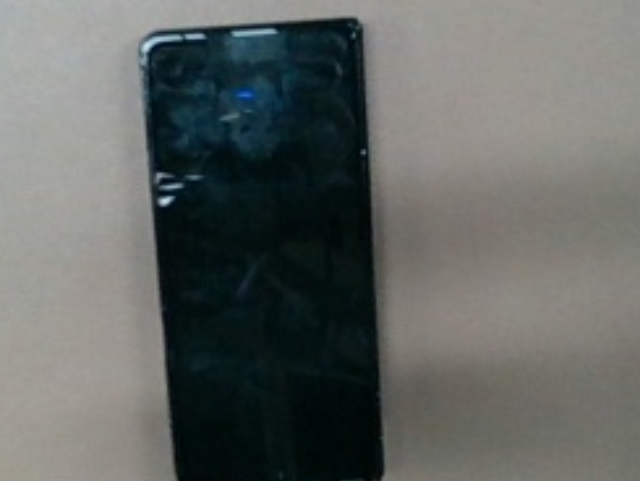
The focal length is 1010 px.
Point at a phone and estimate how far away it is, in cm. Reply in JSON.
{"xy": [252, 105], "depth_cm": 32.5}
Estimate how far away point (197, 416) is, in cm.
34.3
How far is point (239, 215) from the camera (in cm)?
33.1
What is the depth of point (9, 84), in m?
0.33
